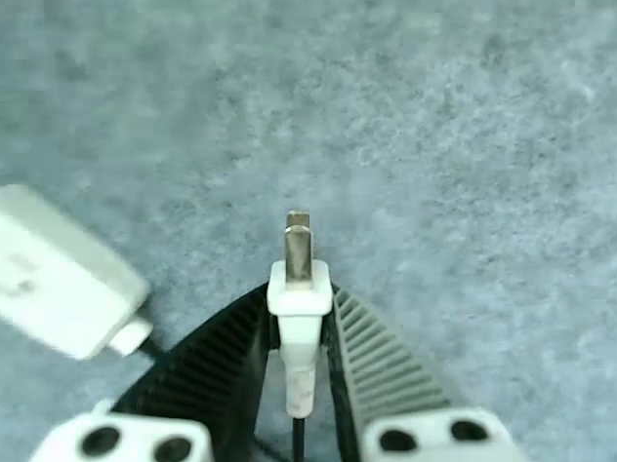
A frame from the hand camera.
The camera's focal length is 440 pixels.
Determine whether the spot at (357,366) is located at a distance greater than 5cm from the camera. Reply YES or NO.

YES.

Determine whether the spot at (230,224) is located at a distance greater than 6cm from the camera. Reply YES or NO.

YES.

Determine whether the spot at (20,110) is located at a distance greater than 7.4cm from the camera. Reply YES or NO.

YES.

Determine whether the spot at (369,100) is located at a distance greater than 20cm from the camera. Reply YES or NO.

NO.

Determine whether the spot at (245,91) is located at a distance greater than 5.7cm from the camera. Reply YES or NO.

YES.

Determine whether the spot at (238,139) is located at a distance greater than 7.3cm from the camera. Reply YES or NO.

YES.

